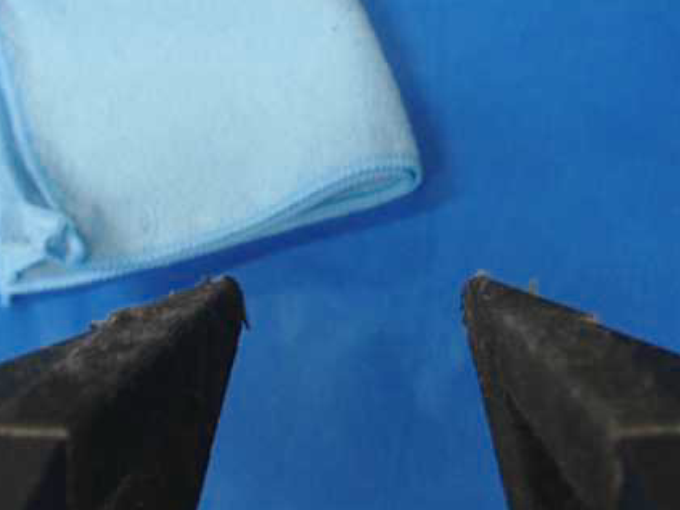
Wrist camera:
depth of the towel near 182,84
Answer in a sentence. The towel near 182,84 has a depth from the camera of 14.6 in.
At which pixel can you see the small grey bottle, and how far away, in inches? I can't answer that: there isn't a small grey bottle in the photo.
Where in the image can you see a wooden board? I don't see the wooden board anywhere in the frame.
